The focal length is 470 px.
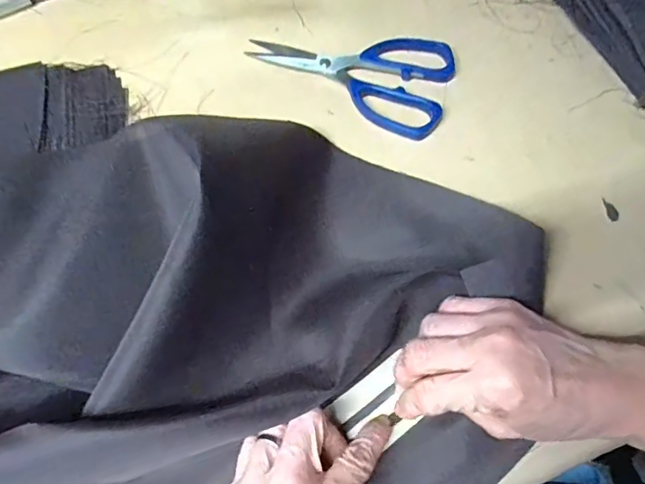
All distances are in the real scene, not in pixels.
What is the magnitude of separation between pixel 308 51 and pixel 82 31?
8.20 inches

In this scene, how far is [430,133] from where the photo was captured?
384 millimetres

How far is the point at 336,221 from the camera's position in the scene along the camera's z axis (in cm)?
35.1

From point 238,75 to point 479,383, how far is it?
317mm

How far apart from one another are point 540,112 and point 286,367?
298mm

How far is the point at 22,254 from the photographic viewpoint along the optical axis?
0.262 meters

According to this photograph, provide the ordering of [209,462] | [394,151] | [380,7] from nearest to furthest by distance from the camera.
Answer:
[209,462] < [394,151] < [380,7]

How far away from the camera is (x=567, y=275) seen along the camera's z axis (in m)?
0.334

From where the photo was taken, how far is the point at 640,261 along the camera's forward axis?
0.342 meters

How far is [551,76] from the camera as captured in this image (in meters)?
0.403

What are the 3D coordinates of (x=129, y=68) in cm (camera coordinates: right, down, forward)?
(-16.9, -15.2, 41.2)

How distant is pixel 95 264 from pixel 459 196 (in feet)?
0.819

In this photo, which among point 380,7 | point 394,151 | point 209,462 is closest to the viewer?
point 209,462

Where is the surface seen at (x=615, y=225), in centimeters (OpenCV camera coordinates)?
(21.7, -1.2, 34.7)

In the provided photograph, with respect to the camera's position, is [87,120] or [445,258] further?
[87,120]

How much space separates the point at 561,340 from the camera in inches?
10.62

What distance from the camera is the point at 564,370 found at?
0.254 m

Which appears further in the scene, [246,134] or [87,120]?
[87,120]

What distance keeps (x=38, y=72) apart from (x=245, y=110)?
178 mm

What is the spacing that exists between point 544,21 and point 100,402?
1.489ft

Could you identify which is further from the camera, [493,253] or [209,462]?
[493,253]

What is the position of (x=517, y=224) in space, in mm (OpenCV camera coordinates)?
(134, -12, 324)

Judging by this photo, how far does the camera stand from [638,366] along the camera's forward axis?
0.262 metres
